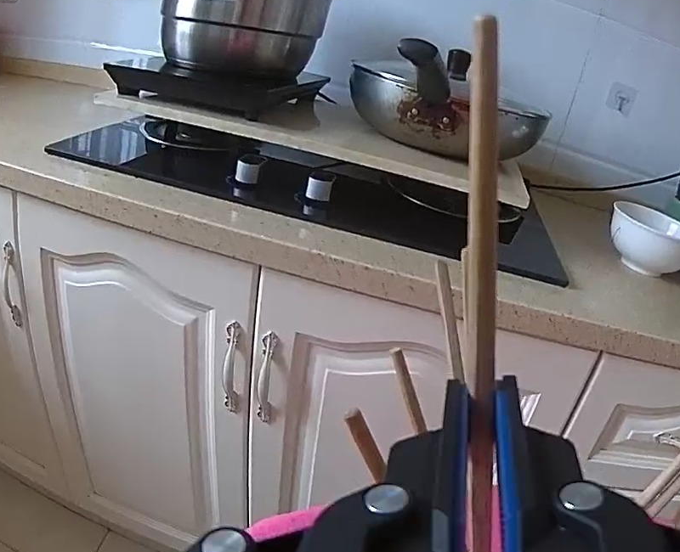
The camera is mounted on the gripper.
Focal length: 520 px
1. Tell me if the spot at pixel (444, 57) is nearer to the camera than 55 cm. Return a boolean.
false
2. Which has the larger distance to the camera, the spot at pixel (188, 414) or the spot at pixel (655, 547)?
spot at pixel (188, 414)
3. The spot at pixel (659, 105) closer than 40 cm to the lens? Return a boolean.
false
